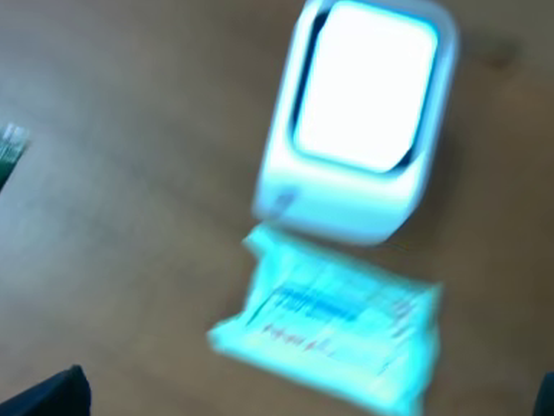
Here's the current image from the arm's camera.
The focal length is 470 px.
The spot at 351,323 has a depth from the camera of 0.295 m.
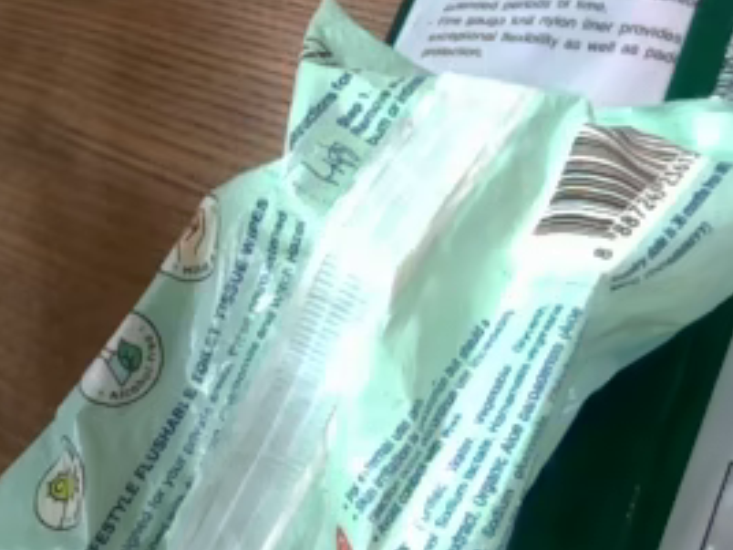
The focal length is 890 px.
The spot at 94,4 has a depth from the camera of 0.231 m.
